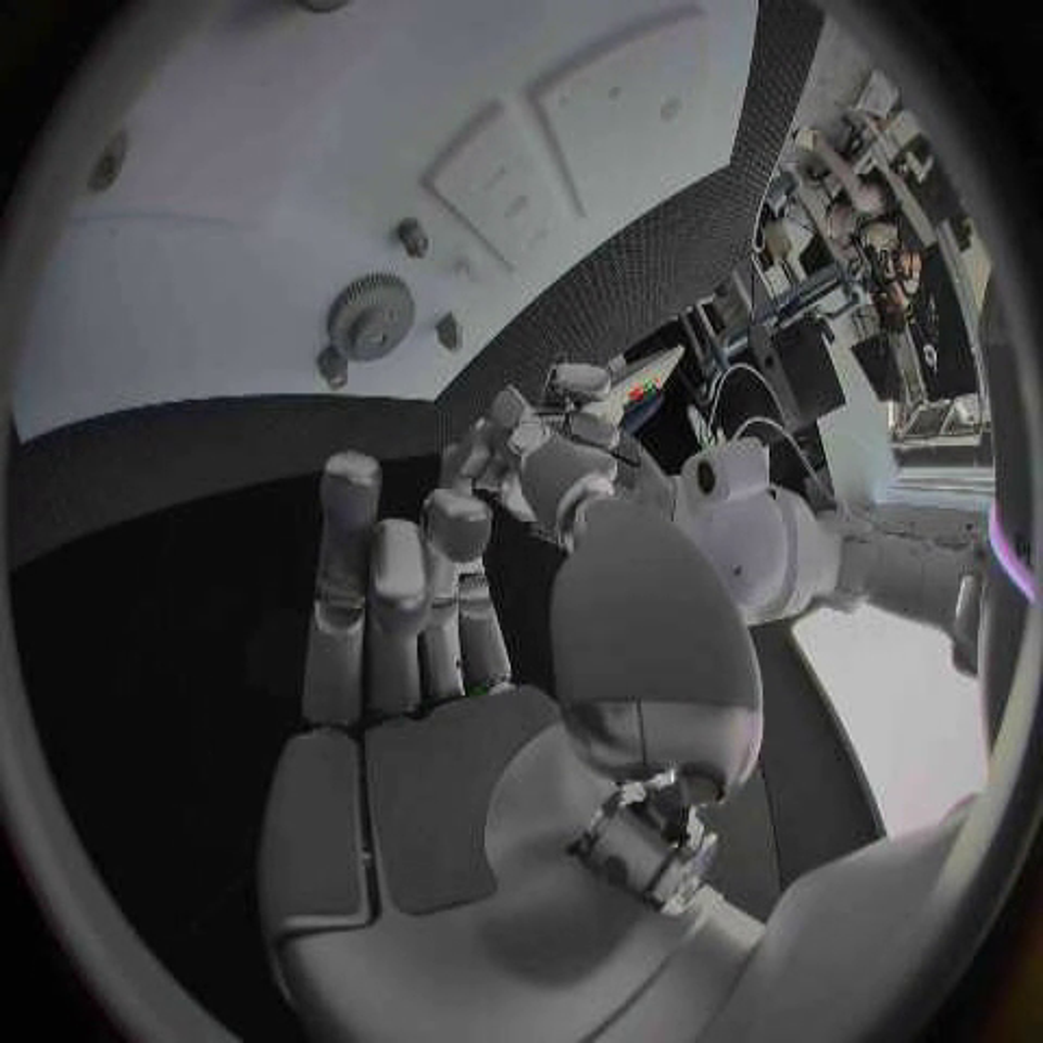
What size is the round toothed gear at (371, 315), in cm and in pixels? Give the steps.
Physical span ≈ 4.7 cm
Edge pixels: (371, 274), (371, 359)
Apparent span = 359 - 274 = 85 px
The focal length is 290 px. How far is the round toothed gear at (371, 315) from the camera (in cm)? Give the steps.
Distance = focal length · physical span / apparent span = 290 · 4.7 / 85 = 16.0 cm
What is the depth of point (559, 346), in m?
0.398
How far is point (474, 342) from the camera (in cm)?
28.0
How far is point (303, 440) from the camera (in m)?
0.244
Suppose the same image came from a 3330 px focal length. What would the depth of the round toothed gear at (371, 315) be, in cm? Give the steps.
Distance = focal length · physical span / apparent span = 3330 · 4.7 / 85 = 184.1 cm
